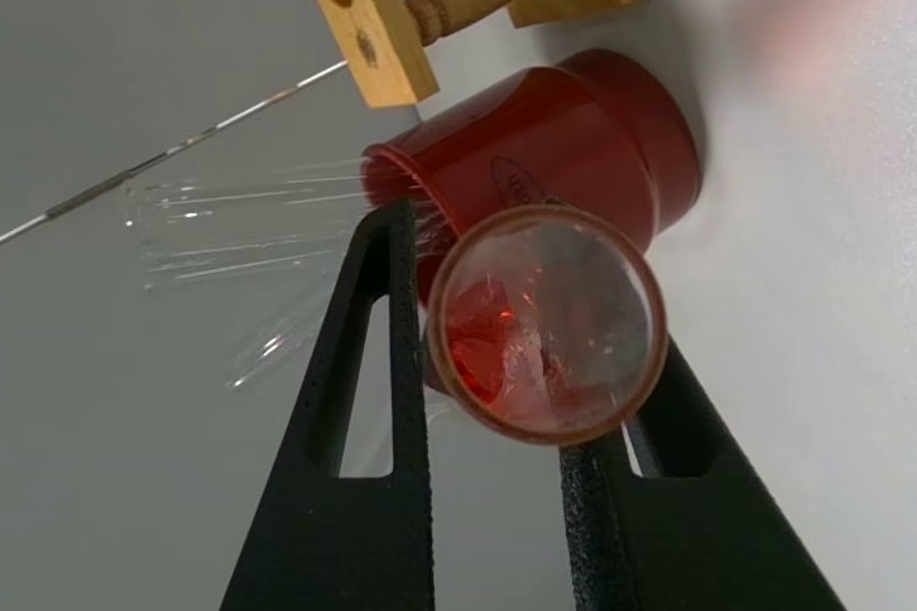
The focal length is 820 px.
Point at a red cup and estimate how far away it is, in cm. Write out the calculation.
Pixel: (571, 136)
Endpoints: (403, 133), (697, 155)
Span in pixels = √((697 - 403)² + (155 - 133)²) = 295 px
True span ≈ 9.7 cm
Distance from the camera = focal length · true span / span in pixels = 820 · 9.7 / 295 = 27.0 cm
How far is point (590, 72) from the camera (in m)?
0.27
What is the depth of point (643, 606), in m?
0.07
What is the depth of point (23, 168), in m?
0.39
